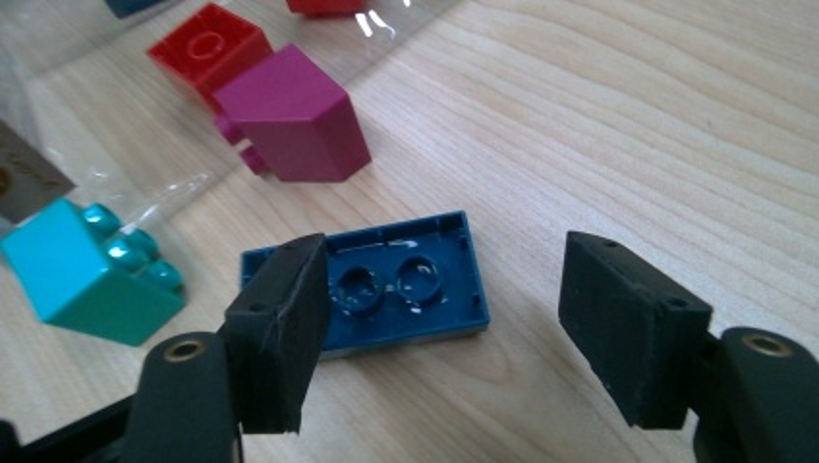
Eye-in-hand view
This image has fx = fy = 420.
If the image is cropped to the columns between its right edge and the teal brick at 84,271's center, is the flat dark blue brick at 406,284's center inside the crop?
[a] no
[b] yes
Answer:
b
For someone standing opposite the camera and facing it, is the magenta brick at 294,116 to their left or right of the teal brick at 84,271?
[a] right
[b] left
Answer:
b
Towing the red brick at 207,49 and the teal brick at 84,271 away from the lens together, is the red brick at 207,49 the trailing one?
[a] no
[b] yes
Answer:
a
Would a small pan to the left move the red brick at 207,49 closer to the edge of the picture?
[a] yes
[b] no
Answer:
b
If you spun the picture half a turn, which of the magenta brick at 294,116 or the teal brick at 84,271 would sit higher in the frame?
[a] the magenta brick
[b] the teal brick
Answer:
b
If the wrist camera were rolled a half turn about its viewing axis before the shot, which side of the flat dark blue brick at 406,284 would the red brick at 207,49 appear on, left or right?
[a] left
[b] right
Answer:
b
